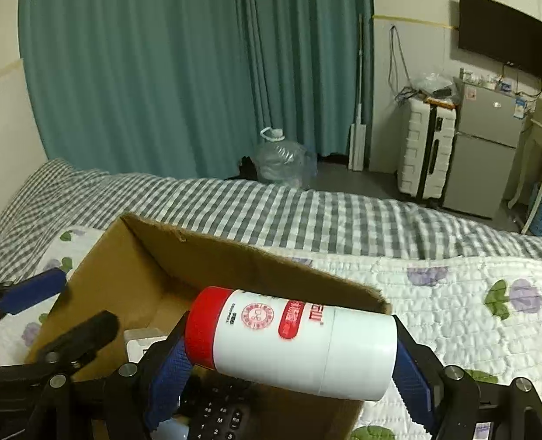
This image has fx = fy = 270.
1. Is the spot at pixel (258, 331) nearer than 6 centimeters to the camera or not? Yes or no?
No.
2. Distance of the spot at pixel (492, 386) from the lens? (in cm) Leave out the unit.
5.2
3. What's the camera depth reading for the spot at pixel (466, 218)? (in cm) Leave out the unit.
135.6
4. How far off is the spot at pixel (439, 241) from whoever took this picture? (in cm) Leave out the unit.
26.1
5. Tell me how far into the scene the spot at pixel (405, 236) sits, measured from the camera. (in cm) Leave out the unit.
28.1
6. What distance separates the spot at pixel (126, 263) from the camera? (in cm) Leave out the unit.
21.8
